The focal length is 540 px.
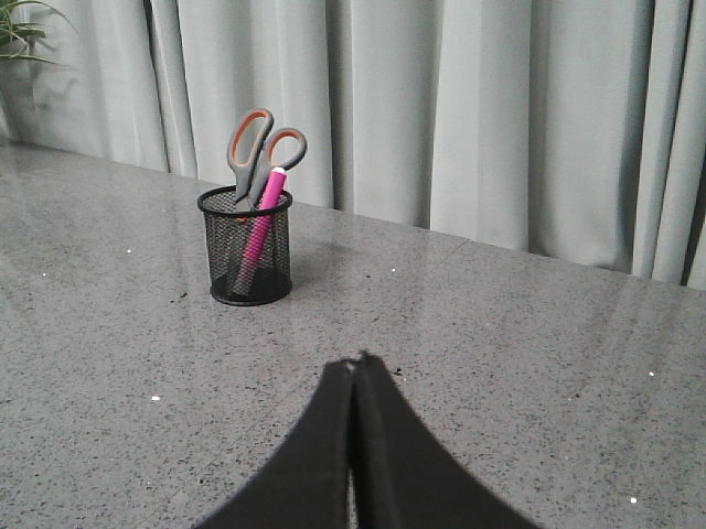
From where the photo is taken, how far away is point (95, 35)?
3.107 ft

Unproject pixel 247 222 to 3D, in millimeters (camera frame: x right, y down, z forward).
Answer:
(-101, -29, 499)

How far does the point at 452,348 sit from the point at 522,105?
0.318 m

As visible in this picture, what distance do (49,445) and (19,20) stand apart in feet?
3.272

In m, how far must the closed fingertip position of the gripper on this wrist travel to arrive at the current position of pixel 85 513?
0.267

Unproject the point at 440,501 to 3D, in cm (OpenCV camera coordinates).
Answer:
(1.0, 3.0, 6.5)

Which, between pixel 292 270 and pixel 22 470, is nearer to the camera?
pixel 22 470

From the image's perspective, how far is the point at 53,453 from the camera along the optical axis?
34.6 centimetres

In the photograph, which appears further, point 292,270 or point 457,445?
point 292,270

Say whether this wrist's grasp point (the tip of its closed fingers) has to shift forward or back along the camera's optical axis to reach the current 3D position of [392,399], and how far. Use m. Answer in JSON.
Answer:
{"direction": "back", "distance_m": 0.025}

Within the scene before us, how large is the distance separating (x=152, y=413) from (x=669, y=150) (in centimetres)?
55.6

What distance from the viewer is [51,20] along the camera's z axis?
986 millimetres

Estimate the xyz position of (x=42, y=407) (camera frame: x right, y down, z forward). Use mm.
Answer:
(-223, 109, 386)

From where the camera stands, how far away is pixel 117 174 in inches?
37.19

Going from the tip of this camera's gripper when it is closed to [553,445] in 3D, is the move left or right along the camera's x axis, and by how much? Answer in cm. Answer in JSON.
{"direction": "right", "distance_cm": 12.8}

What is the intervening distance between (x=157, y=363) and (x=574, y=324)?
36.7 centimetres

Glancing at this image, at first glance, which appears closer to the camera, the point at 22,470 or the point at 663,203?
the point at 22,470

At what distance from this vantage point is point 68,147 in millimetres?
1101

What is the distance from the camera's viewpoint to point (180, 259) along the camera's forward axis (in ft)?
2.042

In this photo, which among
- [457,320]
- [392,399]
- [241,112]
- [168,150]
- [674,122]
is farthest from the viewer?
[168,150]

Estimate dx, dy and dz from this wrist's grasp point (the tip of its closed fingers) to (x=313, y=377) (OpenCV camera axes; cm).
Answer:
(-3.5, 6.5, 30.5)

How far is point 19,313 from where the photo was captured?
0.505 metres

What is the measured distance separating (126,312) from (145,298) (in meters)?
0.029

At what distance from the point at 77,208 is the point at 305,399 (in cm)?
55.1

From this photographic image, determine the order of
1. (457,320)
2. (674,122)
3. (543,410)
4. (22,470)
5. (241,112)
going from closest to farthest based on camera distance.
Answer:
(22,470)
(543,410)
(457,320)
(674,122)
(241,112)

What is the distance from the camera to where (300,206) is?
0.800m

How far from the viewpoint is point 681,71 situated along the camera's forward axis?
1.790 ft
